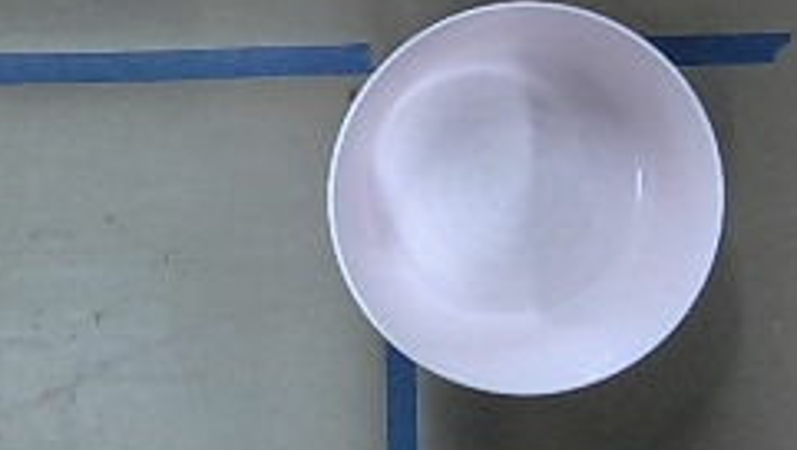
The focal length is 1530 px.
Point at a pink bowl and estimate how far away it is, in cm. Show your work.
Location: (527, 193)
Edge pixels: (329, 198), (725, 198)
Span in pixels = 725 - 329 = 396 px
Real span ≈ 12.1 cm
Distance = focal length · real span / span in pixels = 1530 · 12.1 / 396 = 46.8 cm
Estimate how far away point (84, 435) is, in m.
0.518
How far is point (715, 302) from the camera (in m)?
0.513
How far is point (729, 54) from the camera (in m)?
0.507
